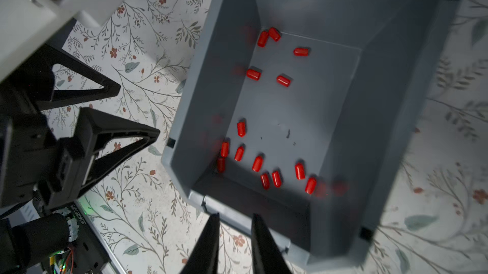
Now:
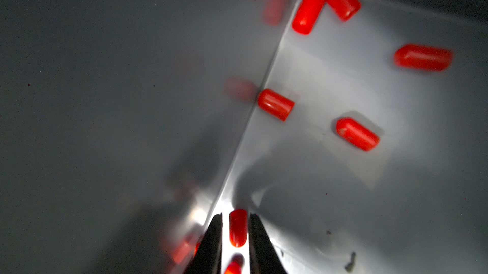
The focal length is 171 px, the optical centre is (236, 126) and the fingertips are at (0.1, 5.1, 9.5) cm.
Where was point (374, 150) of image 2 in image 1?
[289, 85]
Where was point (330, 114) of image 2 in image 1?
[274, 75]
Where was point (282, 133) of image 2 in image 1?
[257, 85]
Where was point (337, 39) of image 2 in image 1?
[274, 48]
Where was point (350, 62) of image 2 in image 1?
[279, 55]
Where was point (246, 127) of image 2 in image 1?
[242, 85]
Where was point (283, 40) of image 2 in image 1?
[255, 49]
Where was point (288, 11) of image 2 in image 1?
[255, 38]
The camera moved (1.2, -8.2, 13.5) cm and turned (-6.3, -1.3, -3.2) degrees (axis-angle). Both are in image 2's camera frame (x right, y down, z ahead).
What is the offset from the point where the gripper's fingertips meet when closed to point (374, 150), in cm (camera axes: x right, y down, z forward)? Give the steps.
Same point in image 1: (289, 85)
Lens distortion: small, but non-square pixels can throw off triangulation
Depth ≈ 8.4 cm
Right of the camera = (x - centre x) * depth / focal length = (374 - 236) * 8.4 / 171 = 6.8 cm
Down from the camera = (y - centre y) * depth / focal length = (150 - 126) * 8.4 / 171 = 1.2 cm
From the fingertips = (right, down, depth) - fingertips = (6.8, 1.2, 8.4) - (0.1, 5.1, 9.5) = (6.7, -3.9, -1.1) cm
Is that point where the fingertips would close? no
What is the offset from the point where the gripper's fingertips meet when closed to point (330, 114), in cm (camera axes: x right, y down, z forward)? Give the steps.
Same point in image 1: (274, 75)
Lens distortion: small, but non-square pixels can throw off triangulation
Depth ≈ 8.9 cm
Right of the camera = (x - centre x) * depth / focal length = (330 - 236) * 8.9 / 171 = 4.9 cm
Down from the camera = (y - centre y) * depth / focal length = (114 - 126) * 8.9 / 171 = -0.6 cm
From the fingertips = (right, down, depth) - fingertips = (4.9, -0.6, 8.9) - (0.1, 5.1, 9.5) = (4.8, -5.7, -0.6) cm
Is that point where the fingertips would close? no
